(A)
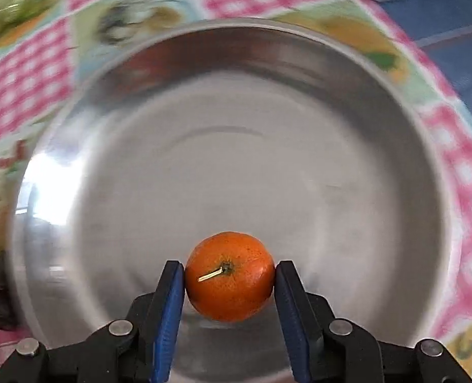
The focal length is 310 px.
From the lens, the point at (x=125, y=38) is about 22.7 centimeters away.
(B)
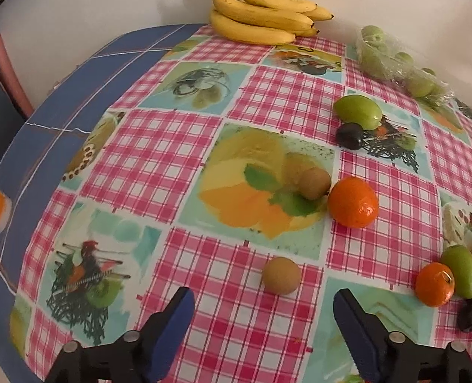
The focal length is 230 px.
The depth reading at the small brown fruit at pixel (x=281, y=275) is 13.6 centimeters.
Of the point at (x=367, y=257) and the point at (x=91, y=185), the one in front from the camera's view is the point at (x=367, y=257).
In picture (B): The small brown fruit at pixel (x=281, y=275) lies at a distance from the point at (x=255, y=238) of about 4.1 centimeters.
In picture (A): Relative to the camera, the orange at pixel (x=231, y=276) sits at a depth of 11.1 centimeters.
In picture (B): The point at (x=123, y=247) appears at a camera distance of 17.2 centimeters.
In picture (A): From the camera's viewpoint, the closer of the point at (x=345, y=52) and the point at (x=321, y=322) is the point at (x=321, y=322).
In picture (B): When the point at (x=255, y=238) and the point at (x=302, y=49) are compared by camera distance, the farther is the point at (x=302, y=49).
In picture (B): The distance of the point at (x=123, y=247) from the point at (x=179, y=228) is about 5.2 centimeters.
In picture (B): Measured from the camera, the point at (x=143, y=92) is 28.3 centimeters away.
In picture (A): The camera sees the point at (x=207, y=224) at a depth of 16.9 centimeters.
